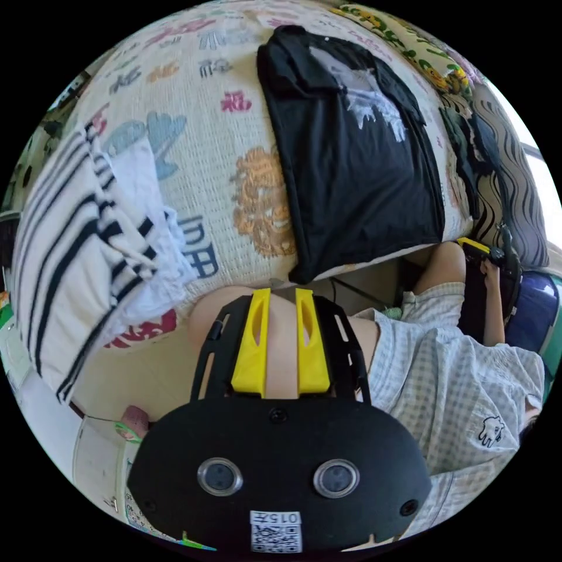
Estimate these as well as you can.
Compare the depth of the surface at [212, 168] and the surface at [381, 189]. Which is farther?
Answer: The surface at [381, 189].
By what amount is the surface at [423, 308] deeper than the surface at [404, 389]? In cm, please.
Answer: Approx. 14.5 cm.
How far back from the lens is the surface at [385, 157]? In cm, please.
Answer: Approx. 24.4 cm.
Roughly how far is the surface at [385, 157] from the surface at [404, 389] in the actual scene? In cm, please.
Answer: Approx. 45.9 cm.
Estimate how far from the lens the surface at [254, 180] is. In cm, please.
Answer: Approx. 20.7 cm.
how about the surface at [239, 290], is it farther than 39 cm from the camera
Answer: No.
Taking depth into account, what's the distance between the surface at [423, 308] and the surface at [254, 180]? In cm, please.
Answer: Approx. 49.9 cm.
